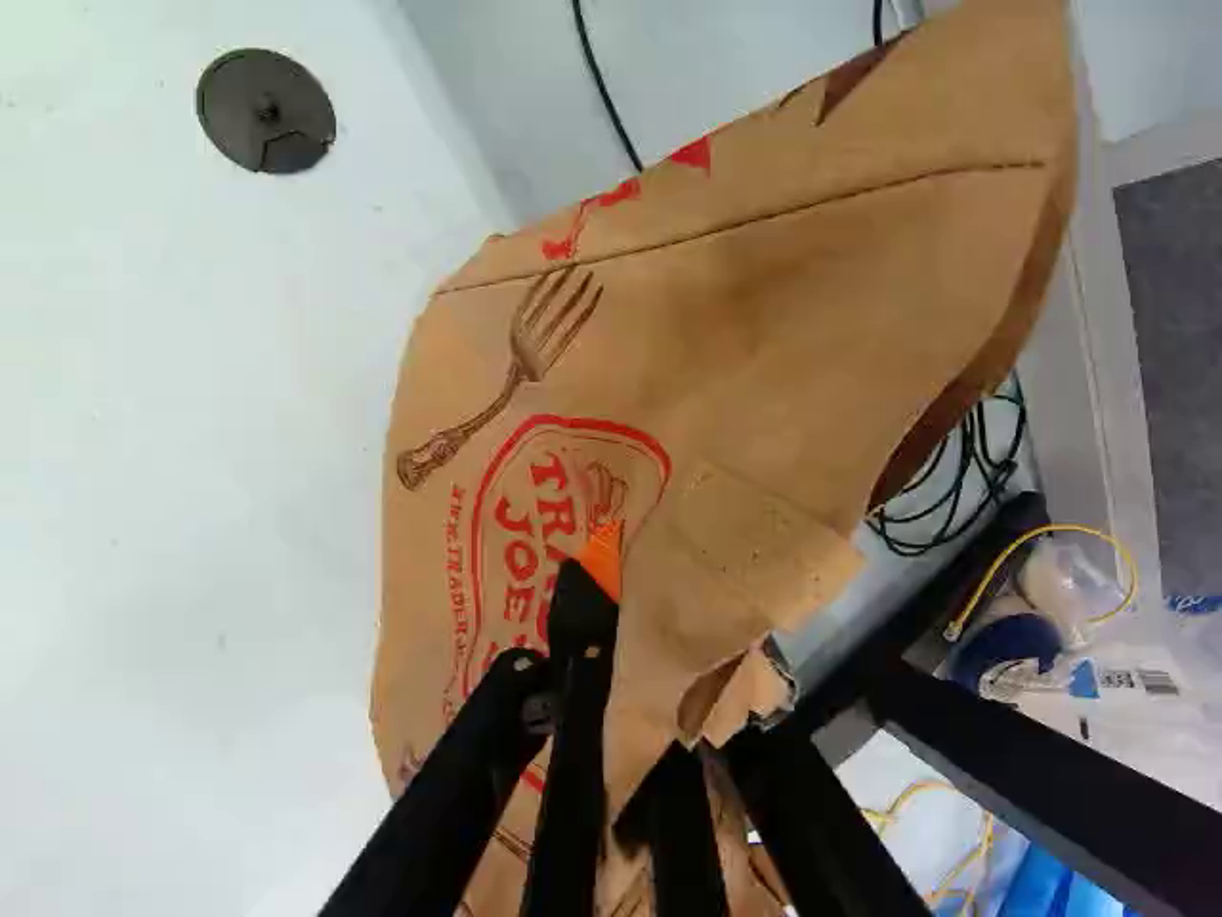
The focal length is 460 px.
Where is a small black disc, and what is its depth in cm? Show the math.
Position in the image: (264, 113)
Endpoints: (266, 50), (266, 170)
Apparent size = 170 - 50 = 120 px
Physical size: about 7.3 cm
Depth = focal length * physical size / apparent size = 460 * 7.3 / 120 = 28.0 cm
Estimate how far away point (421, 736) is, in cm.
24.9
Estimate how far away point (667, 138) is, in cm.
37.8
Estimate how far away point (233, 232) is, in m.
0.270
